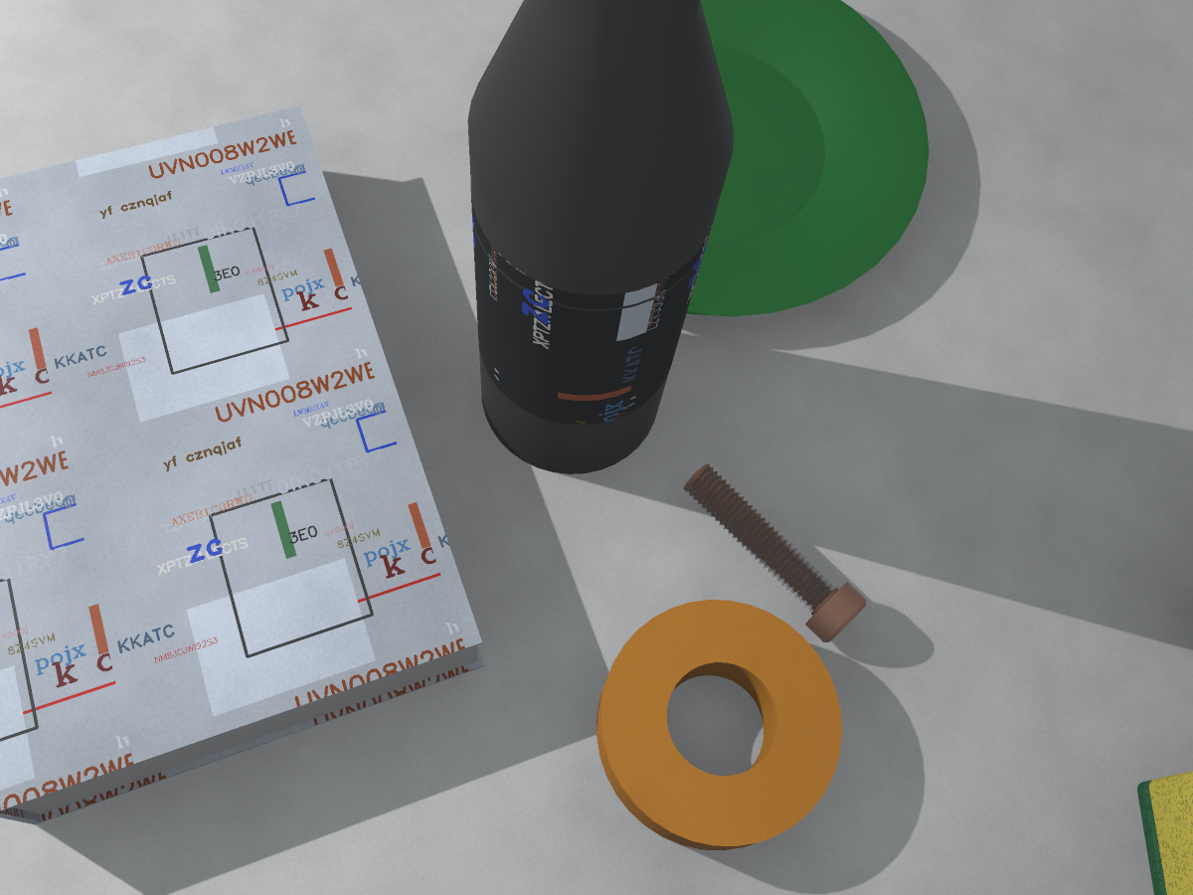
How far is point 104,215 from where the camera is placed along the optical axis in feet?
1.180

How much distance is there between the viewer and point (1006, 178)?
1.411 ft

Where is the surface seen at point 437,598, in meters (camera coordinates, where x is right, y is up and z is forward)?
(-0.045, -0.042, 0.320)

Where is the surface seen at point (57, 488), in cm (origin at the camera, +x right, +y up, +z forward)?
(-15.4, -1.2, 32.4)

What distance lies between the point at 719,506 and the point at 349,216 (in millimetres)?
168

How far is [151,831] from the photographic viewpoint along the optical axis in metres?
0.321

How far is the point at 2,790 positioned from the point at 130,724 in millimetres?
34

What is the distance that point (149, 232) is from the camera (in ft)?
1.176

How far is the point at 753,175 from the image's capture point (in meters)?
0.417

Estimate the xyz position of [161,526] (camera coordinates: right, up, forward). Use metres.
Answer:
(-0.123, -0.022, 0.322)

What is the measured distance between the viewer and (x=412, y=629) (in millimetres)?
316

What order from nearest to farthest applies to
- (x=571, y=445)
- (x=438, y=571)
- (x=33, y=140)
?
(x=438, y=571) → (x=571, y=445) → (x=33, y=140)

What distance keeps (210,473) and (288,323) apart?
5.3 cm

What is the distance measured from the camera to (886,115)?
422mm

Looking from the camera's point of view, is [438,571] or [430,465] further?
[430,465]

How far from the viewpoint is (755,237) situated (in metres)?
0.407

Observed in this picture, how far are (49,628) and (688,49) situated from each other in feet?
0.745

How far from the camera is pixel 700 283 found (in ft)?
1.273

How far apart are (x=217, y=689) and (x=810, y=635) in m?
0.176

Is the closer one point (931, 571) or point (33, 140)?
point (931, 571)

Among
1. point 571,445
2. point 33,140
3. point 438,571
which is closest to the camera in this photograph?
point 438,571

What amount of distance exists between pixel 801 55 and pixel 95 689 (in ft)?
1.080
